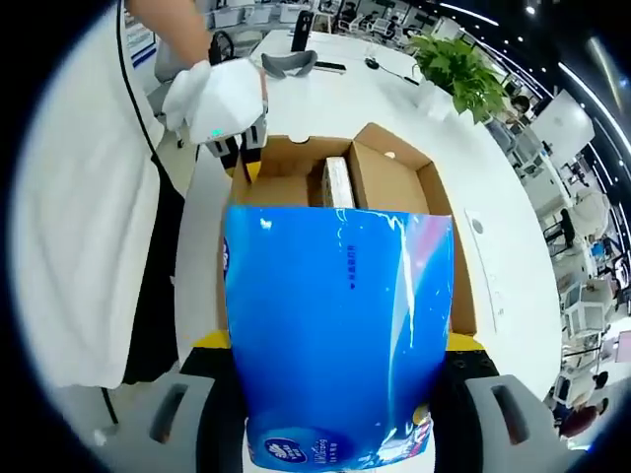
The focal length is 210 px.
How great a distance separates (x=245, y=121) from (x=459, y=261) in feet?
1.048

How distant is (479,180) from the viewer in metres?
0.498

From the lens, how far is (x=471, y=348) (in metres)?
0.073

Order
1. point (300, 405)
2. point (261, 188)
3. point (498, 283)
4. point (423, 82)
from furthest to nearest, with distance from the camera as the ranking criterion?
point (423, 82)
point (498, 283)
point (261, 188)
point (300, 405)

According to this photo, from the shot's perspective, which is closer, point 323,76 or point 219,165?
point 219,165

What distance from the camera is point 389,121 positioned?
484 millimetres

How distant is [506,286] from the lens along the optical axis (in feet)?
1.212

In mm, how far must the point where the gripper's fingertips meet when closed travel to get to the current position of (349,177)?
209

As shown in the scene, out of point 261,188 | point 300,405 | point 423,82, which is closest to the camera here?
point 300,405

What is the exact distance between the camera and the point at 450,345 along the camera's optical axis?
0.265ft

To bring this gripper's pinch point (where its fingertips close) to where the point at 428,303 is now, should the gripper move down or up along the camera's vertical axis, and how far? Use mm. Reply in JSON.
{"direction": "up", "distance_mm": 32}

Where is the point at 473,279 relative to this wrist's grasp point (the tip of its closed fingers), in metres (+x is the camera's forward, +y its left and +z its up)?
(0.221, -0.277, -0.023)

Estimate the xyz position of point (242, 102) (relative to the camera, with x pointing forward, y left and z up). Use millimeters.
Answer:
(126, 71, 108)

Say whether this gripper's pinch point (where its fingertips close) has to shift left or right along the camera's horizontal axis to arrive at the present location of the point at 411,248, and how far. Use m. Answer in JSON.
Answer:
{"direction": "right", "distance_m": 0.018}

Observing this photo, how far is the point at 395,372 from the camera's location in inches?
2.64

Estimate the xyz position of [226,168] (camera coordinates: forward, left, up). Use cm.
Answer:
(23.6, 13.9, 9.6)

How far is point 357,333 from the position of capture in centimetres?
6.9

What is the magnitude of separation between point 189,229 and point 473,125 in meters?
1.135

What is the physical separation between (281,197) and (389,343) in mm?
283

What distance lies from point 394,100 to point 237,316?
74.4cm

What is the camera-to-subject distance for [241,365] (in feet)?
0.209

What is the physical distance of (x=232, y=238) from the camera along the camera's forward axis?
7.1 cm

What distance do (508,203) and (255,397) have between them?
799 millimetres

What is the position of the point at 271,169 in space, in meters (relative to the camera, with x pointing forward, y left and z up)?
(0.303, 0.094, 0.111)

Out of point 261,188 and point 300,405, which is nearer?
point 300,405

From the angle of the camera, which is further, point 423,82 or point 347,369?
point 423,82

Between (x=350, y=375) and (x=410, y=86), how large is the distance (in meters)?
1.015
